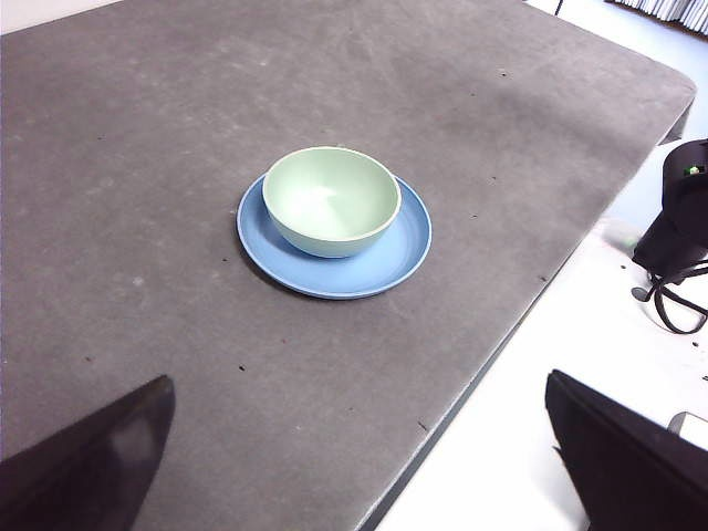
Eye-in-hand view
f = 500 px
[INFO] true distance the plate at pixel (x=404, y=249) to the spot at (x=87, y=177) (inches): 14.0
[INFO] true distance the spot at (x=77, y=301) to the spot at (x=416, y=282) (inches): 12.5
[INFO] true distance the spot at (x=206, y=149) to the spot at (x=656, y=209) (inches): 22.2
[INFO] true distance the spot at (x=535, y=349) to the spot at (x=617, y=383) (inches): 3.0
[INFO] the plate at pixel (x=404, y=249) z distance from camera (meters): 0.527
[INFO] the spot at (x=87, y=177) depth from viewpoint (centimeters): 55.5
